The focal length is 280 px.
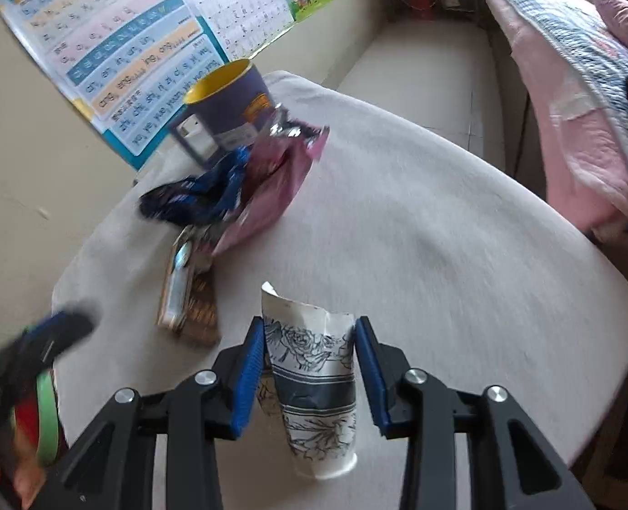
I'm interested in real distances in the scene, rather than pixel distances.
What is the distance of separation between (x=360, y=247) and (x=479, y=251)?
8.2 cm

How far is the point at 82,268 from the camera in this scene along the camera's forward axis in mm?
311

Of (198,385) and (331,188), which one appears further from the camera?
(331,188)

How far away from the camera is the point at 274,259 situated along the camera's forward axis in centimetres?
20.7

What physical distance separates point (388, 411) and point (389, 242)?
0.13m

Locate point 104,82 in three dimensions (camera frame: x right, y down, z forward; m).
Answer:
(-0.415, -0.343, 0.356)

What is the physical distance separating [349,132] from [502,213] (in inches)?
6.23

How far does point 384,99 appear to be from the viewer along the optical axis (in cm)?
95.9

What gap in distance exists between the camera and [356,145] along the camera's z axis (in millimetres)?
237

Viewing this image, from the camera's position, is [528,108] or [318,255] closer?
[318,255]

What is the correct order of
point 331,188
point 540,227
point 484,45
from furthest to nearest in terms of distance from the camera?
point 484,45 > point 331,188 > point 540,227

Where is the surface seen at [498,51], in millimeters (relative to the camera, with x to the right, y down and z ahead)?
(813, -888, 770)

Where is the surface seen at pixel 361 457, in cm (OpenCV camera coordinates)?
(2.7, 11.5, 12.7)

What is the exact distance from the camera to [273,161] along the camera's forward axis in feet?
0.60

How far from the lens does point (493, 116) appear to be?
0.75 m

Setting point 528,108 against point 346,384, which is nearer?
point 346,384

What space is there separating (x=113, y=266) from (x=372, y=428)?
1.065ft

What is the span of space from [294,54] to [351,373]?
1.03 m

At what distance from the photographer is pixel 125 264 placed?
27.1 cm

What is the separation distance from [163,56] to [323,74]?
711 millimetres

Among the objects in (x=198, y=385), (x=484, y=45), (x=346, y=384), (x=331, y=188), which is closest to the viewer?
(x=198, y=385)

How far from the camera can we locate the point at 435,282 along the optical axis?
0.531ft

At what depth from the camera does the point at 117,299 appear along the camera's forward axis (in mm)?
250
